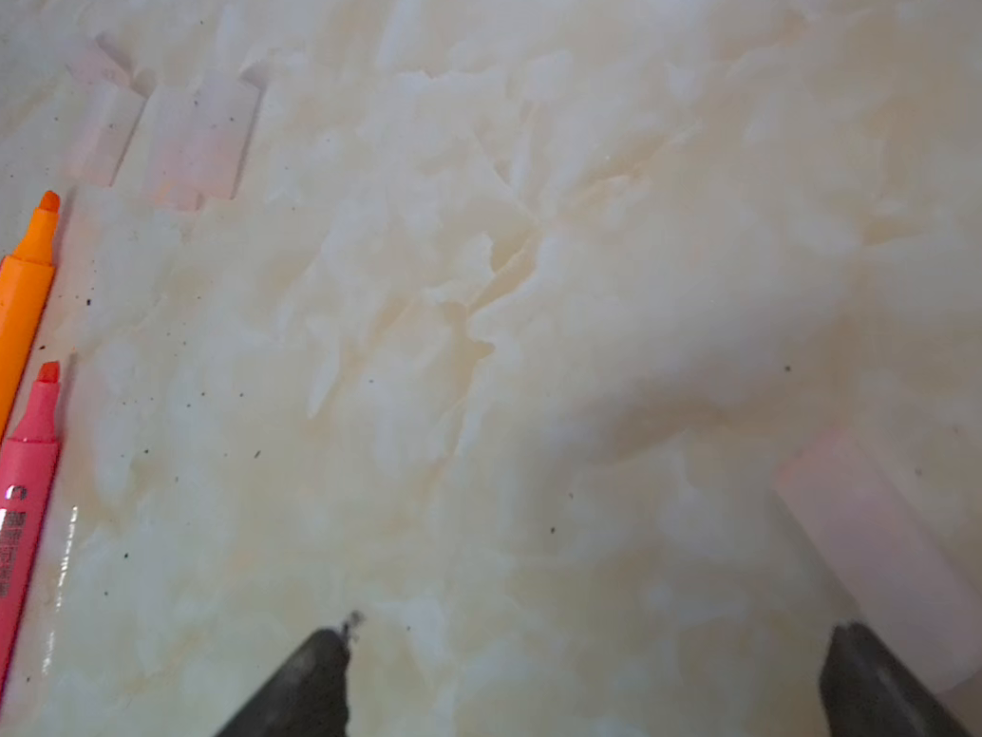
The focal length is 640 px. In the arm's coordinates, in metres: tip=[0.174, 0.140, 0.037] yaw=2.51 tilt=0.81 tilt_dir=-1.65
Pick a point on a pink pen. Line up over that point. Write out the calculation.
Pink pen: pixel (14, 509)
Where the gripper would land: (658, 613)
Gap right in the picture ≈ -0.230 m
Gap up in the picture ≈ 0.009 m
Picture right, in the arm's axes = (cos(yaw), sin(yaw)) = (cos(2.51), sin(2.51)) = (-0.807, 0.590)
Picture up, in the arm's axes = (-sin(yaw), cos(yaw)) = (-0.590, -0.807)
Move = gap right * picture right + gap up * picture up = -0.230 * (-0.807, 0.590) + 0.009 * (-0.590, -0.807) = (0.180, -0.143) m
New position = tip + move = (0.174, 0.140) + (0.180, -0.143) = (0.354, -0.003) m
Length of the move = sqrt(0.180^2 + (-0.143)^2) = 0.230 m
Lined up before moving (within 0.02 m)? 0.230 >= 0.02, so no
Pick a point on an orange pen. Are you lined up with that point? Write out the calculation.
Orange pen: pixel (28, 268)
Where the gripper would land: (658, 613)
Gap right in the picture ≈ -0.249 m
Gap up in the picture ≈ 0.091 m
Picture right, in the arm's axes = (cos(yaw), sin(yaw)) = (cos(2.51), sin(2.51)) = (-0.807, 0.590)
Picture up, in the arm's axes = (-sin(yaw), cos(yaw)) = (-0.590, -0.807)
Move = gap right * picture right + gap up * picture up = -0.249 * (-0.807, 0.590) + 0.091 * (-0.590, -0.807) = (0.147, -0.220) m
New position = tip + move = (0.174, 0.140) + (0.147, -0.220) = (0.321, -0.080) m
Length of the move = sqrt(0.147^2 + (-0.220)^2) = 0.265 m
Lined up (within 0.02 m)? 0.265 >= 0.02, so no
